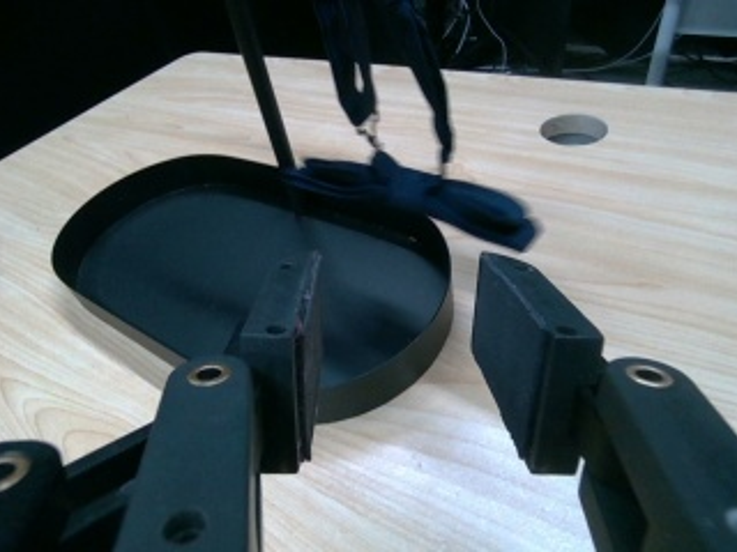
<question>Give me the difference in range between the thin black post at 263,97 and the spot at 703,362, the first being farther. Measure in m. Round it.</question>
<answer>0.06 metres</answer>
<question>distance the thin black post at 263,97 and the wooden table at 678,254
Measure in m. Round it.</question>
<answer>0.26 metres</answer>
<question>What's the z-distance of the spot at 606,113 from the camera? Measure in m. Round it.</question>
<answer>0.40 metres</answer>
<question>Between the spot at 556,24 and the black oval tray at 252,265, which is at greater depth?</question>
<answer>the spot at 556,24</answer>
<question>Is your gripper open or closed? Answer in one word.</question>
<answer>Open</answer>
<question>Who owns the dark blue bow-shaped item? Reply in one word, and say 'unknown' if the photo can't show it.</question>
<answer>Unknown</answer>
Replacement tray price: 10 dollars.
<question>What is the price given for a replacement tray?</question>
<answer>10 dollars</answer>
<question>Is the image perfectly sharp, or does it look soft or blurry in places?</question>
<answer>The image is somewhat soft, with some blur on the dark blue bow.</answer>
